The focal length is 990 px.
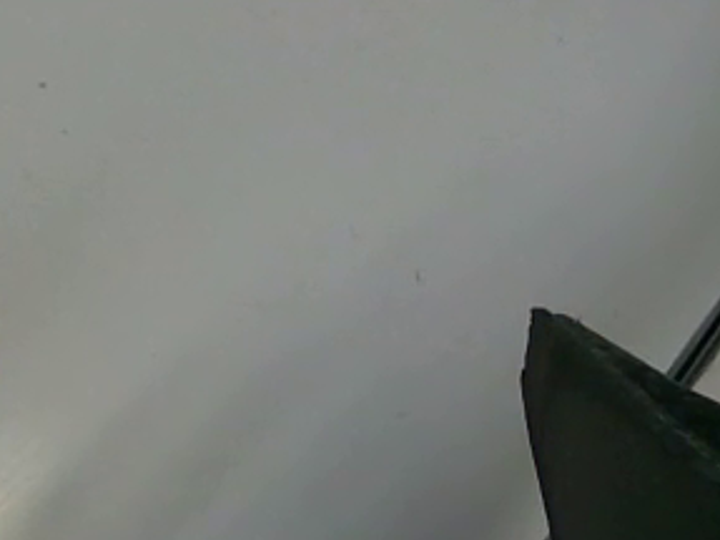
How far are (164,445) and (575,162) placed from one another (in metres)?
0.229

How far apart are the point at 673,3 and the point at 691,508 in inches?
18.31

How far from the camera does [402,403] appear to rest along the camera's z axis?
0.412 m

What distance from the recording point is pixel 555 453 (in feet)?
0.441

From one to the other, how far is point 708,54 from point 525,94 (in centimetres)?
10.9

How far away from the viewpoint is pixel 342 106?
0.439 m

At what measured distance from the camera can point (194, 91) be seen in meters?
0.421

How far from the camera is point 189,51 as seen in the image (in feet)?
1.394

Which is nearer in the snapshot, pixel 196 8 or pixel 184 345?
pixel 184 345

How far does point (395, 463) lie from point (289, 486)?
4.5 cm

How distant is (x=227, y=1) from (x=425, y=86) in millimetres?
99

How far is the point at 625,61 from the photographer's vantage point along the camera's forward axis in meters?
0.490

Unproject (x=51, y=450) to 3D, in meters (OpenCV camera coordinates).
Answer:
(-0.116, 0.068, 0.367)

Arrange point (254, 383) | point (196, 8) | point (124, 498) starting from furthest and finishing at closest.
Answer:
point (196, 8) > point (254, 383) > point (124, 498)

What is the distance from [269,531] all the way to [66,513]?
0.253ft

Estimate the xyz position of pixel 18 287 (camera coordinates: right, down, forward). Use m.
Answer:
(-0.134, 0.007, 0.378)

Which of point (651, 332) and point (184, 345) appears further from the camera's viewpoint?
point (651, 332)

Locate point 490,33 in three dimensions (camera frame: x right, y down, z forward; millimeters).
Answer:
(62, -113, 472)

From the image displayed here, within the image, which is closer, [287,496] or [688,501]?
[688,501]

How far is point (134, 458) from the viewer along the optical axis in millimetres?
375

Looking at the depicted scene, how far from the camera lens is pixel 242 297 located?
403 millimetres

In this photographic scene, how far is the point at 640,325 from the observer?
0.454 meters

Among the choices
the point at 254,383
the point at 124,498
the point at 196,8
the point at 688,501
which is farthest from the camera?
the point at 196,8
